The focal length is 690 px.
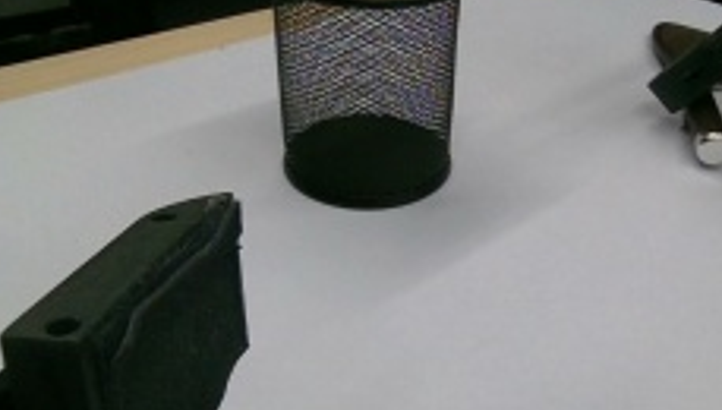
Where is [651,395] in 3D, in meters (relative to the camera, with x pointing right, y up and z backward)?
(0.101, -0.067, -0.224)

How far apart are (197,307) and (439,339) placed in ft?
0.568

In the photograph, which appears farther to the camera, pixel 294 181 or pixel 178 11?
pixel 178 11

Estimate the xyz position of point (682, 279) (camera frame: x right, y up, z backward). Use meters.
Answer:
(0.138, -0.032, -0.275)

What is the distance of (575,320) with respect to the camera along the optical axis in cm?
25.7

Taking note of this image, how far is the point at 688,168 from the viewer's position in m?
0.349

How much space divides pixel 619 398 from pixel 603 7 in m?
0.428

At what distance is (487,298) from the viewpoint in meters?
0.269

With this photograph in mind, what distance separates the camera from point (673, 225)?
1.006ft

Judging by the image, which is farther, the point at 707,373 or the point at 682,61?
the point at 682,61

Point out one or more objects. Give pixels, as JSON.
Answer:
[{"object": "mesh cup", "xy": [367, 70]}]

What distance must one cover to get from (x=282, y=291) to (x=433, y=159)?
0.097 meters

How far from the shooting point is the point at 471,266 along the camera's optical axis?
0.285 m

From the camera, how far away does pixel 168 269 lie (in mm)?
84

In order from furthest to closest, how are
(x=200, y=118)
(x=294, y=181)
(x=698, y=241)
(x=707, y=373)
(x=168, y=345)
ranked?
(x=200, y=118), (x=294, y=181), (x=698, y=241), (x=707, y=373), (x=168, y=345)

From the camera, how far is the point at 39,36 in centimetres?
203.0

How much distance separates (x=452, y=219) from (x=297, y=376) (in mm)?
111

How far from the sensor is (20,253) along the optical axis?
29.8cm
